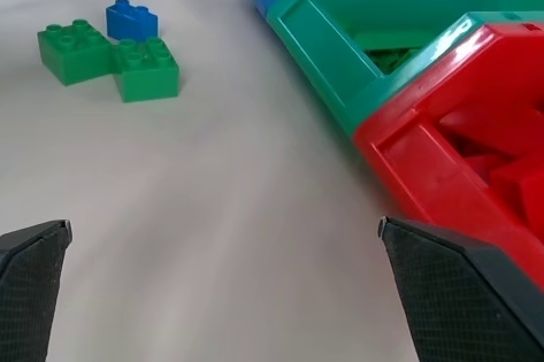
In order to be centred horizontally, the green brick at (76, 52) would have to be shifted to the right.
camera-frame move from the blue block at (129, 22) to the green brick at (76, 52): 2.3 cm to the left, 3.0 cm down and 3.5 cm back
